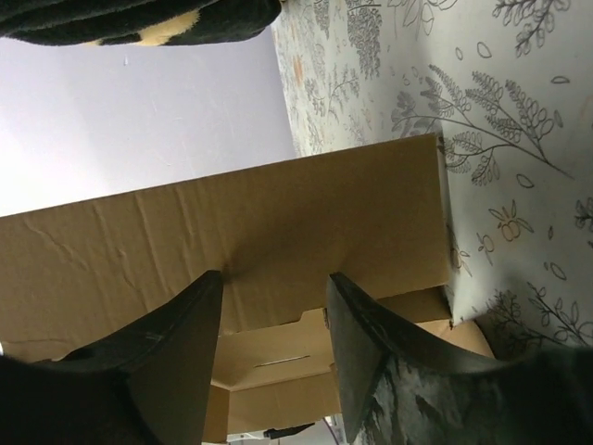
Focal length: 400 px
To move the cardboard near x=82, y=263 closer to the middle of the picture, which way would it have to go, right or left?
Answer:
right
Could the gripper sweep through the whole right half of the photo and hit the part of the cardboard near x=82, y=263?
Answer:
no
